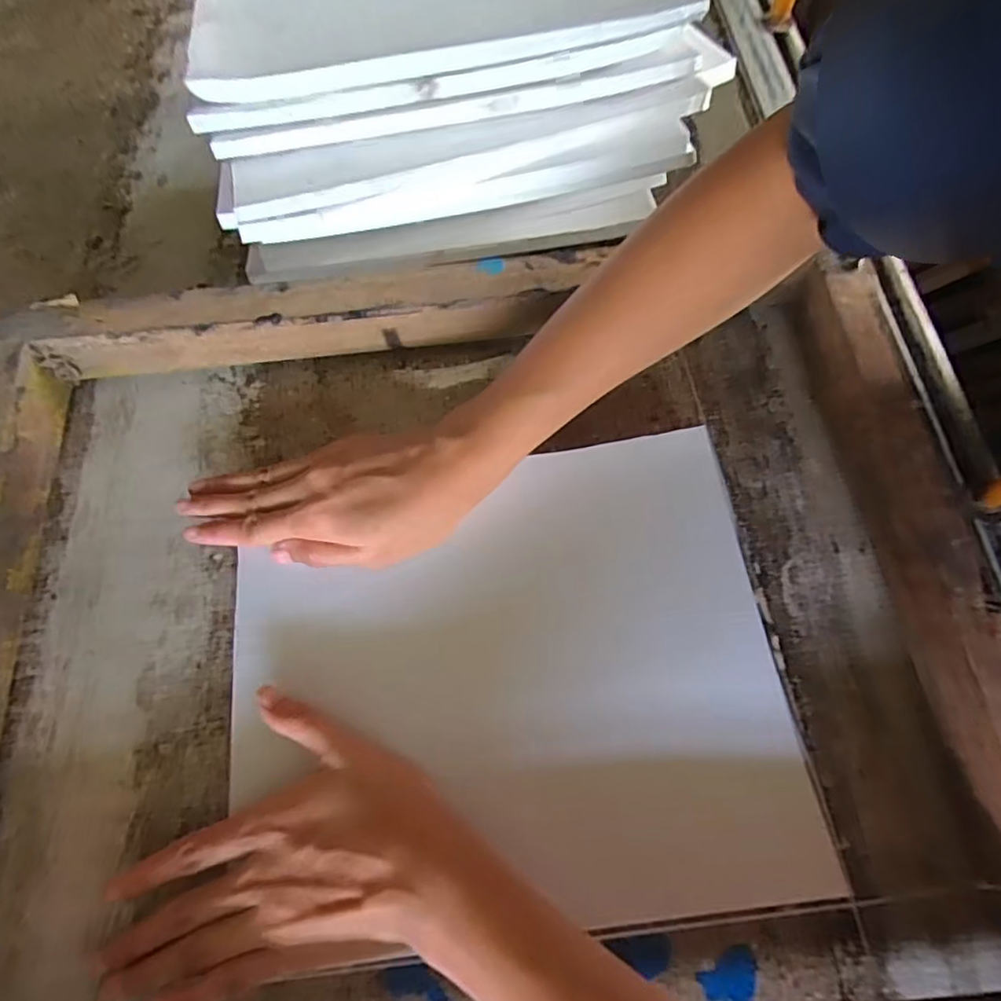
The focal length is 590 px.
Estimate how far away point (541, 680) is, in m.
0.29
